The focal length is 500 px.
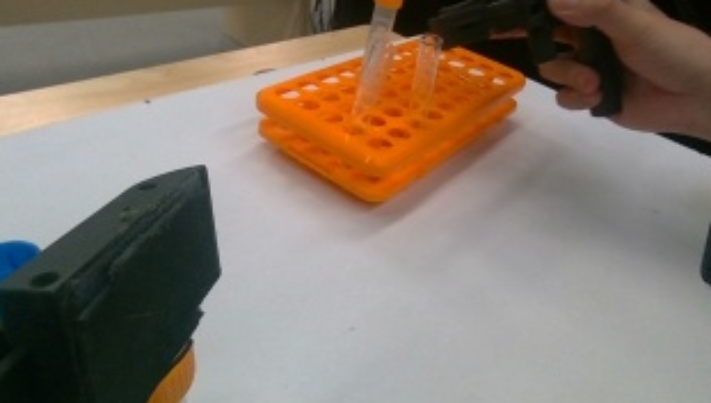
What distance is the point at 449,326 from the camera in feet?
0.927

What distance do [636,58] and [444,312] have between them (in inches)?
8.14

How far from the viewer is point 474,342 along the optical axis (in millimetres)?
276

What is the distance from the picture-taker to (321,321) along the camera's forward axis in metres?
0.278

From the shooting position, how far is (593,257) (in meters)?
0.340

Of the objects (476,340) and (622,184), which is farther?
(622,184)

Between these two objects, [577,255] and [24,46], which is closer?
[577,255]

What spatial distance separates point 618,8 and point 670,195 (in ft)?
0.664

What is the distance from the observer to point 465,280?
31.1cm

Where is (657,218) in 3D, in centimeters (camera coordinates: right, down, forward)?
(24.8, 1.5, 38.5)

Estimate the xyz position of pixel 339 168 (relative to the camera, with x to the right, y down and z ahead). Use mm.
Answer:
(-10, -24, 355)

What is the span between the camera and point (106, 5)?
4.870 feet

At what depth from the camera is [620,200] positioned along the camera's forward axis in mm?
399

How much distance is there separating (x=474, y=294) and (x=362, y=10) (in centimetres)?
138.7

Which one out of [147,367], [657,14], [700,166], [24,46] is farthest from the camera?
[24,46]

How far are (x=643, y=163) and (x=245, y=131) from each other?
37.0cm

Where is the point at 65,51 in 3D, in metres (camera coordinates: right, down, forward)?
(-1.070, -0.559, 1.922)

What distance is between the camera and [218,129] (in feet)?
1.374

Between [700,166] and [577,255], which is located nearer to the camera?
[577,255]

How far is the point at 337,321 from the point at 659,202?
30.5cm

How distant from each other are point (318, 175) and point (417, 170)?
0.075 m

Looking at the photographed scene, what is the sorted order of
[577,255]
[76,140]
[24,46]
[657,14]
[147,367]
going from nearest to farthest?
1. [147,367]
2. [657,14]
3. [577,255]
4. [76,140]
5. [24,46]

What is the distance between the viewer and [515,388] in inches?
10.03
